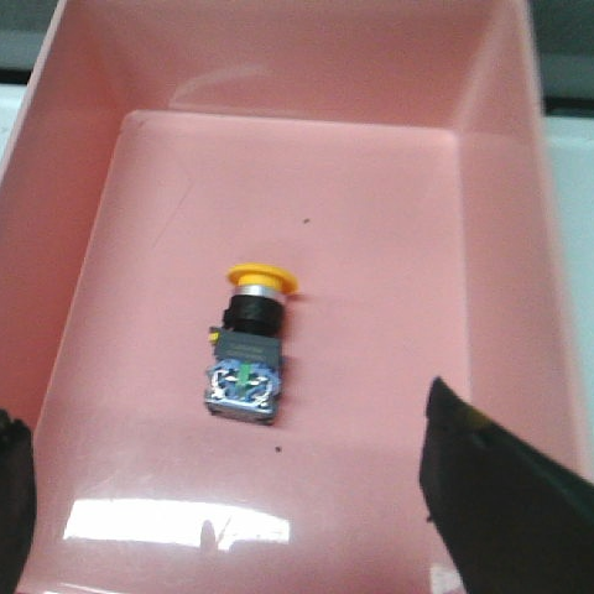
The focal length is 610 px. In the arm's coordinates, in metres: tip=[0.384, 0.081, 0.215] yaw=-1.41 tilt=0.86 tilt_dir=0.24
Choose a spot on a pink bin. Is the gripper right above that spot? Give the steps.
Pink bin: at (352, 142)
Where the gripper would land: (265, 547)
Error right in the picture ~ 0.067 m
Error up in the picture ~ 0.233 m
Picture right, in the arm's axes = (cos(yaw), sin(yaw)) = (cos(-1.41), sin(-1.41)) = (0.160, -0.987)
Picture up, in the arm's axes = (-sin(yaw), cos(yaw)) = (0.987, 0.160)
Move = error right * picture right + error up * picture up = 0.067 * (0.160, -0.987) + 0.233 * (0.987, 0.160) = (0.241, -0.029) m
Goal = tip + move = (0.384, 0.081) + (0.241, -0.029) = (0.625, 0.052) m
Distance to move = sqrt(0.241**2 + (-0.029)**2) = 0.243 m
Lined up (within 0.02 m)? 0.243 >= 0.02, so no
